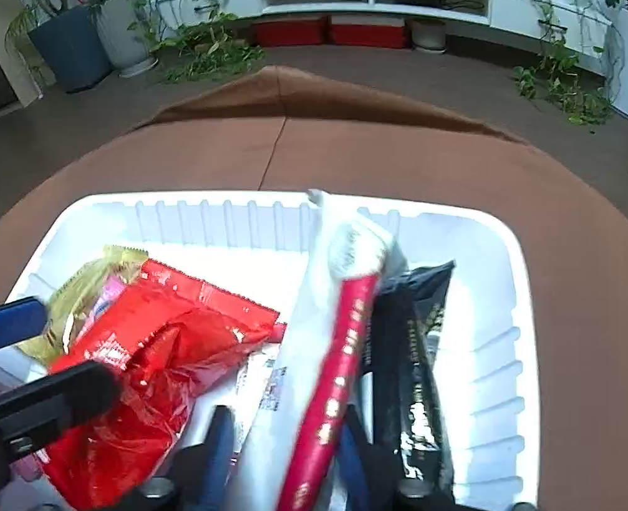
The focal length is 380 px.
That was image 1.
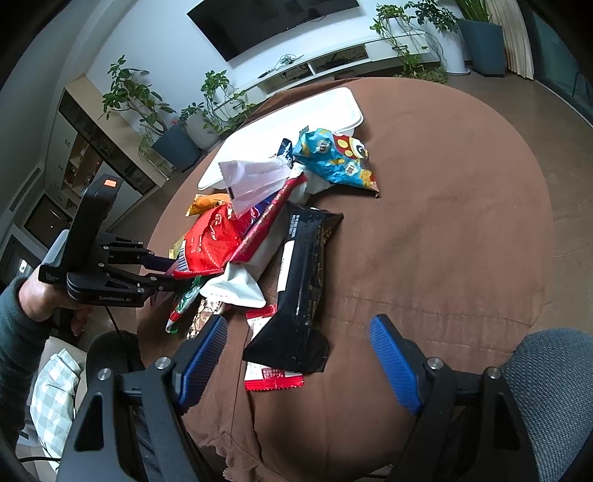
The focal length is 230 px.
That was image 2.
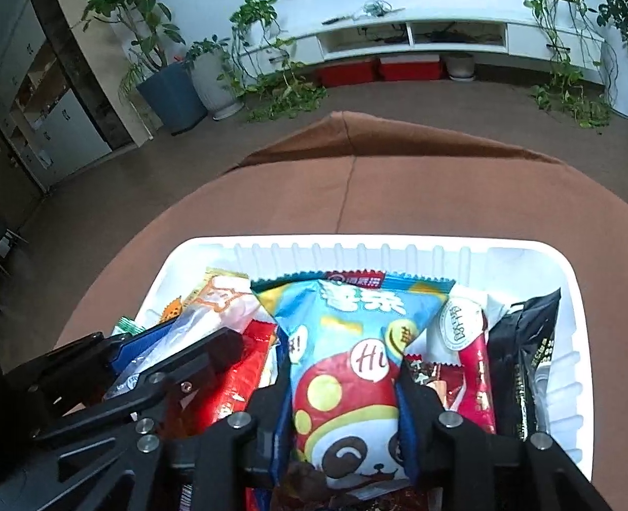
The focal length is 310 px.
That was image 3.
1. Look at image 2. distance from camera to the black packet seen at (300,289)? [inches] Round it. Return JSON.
{"value_in": 5}
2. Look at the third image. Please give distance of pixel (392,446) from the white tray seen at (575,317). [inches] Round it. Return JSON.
{"value_in": 4}
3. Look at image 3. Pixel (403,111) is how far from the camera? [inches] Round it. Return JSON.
{"value_in": 51}
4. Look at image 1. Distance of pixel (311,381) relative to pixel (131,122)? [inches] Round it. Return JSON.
{"value_in": 65}
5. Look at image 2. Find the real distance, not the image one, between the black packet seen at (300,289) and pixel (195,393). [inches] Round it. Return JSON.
{"value_in": 3}
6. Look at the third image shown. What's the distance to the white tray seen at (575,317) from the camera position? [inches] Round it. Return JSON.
{"value_in": 4}
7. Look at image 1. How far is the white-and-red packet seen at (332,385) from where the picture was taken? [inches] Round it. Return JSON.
{"value_in": 4}
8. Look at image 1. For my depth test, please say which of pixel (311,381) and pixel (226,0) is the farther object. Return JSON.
{"value": "pixel (226,0)"}
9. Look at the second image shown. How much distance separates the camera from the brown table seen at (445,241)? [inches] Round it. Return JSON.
{"value_in": 6}
